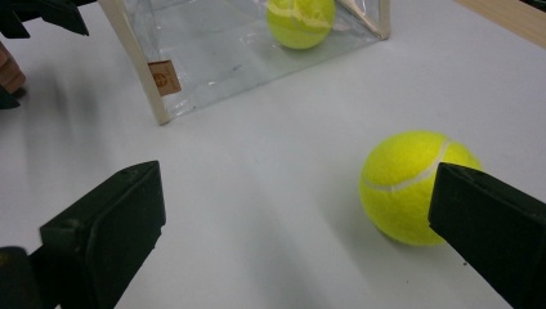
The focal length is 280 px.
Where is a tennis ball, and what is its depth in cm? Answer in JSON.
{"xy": [404, 159], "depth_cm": 14.5}
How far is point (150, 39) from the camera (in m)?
0.325
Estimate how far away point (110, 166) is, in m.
0.231
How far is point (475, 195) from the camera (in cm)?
7.5
